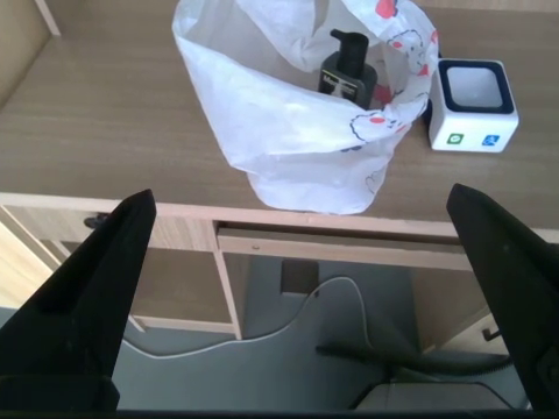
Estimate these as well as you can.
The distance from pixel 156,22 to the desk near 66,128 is 28cm.
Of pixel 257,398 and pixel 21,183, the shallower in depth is pixel 21,183.
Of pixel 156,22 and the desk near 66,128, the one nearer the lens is the desk near 66,128.
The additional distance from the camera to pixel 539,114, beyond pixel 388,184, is 9cm.
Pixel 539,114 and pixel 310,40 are 35cm apart.
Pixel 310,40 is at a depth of 53cm.
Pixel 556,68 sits 65cm from the camera.
